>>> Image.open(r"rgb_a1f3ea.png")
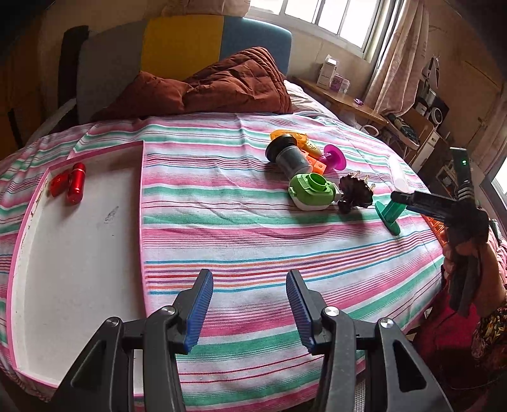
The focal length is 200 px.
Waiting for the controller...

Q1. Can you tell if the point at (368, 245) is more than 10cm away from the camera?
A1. yep

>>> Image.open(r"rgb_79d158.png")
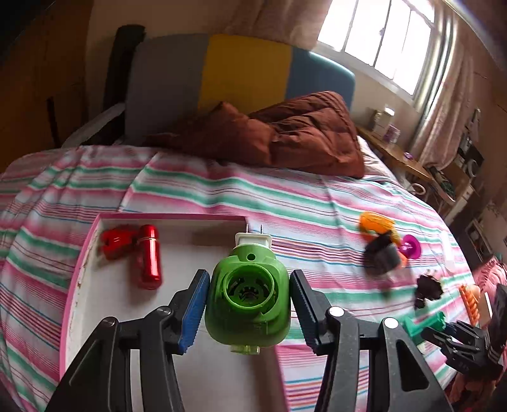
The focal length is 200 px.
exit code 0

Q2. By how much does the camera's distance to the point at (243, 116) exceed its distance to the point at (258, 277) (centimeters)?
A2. 22.0

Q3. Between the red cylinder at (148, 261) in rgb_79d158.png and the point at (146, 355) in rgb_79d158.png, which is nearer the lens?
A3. point at (146, 355) in rgb_79d158.png

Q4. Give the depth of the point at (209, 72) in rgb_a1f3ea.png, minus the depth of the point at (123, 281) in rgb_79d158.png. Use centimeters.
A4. 33.6

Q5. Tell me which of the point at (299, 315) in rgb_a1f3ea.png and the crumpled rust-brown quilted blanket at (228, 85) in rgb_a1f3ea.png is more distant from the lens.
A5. crumpled rust-brown quilted blanket at (228, 85) in rgb_a1f3ea.png

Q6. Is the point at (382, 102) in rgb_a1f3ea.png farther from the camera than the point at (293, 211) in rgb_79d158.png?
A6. yep

